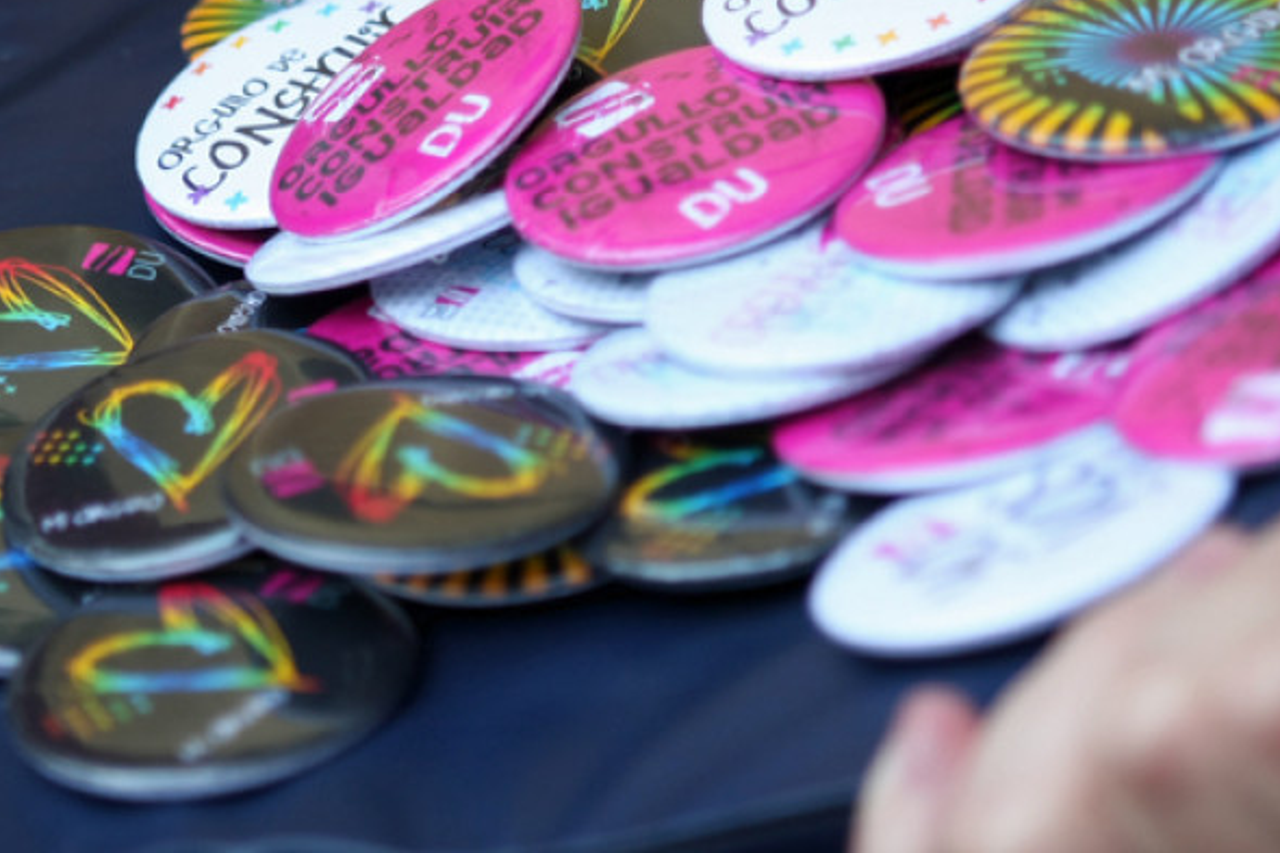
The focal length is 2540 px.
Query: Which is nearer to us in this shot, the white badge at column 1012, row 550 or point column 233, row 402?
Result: the white badge at column 1012, row 550
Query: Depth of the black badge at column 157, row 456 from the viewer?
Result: roughly 370mm
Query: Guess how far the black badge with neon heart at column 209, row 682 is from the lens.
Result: roughly 341mm
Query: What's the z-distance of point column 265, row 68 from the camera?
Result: roughly 458mm
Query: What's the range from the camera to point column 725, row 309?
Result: roughly 364mm
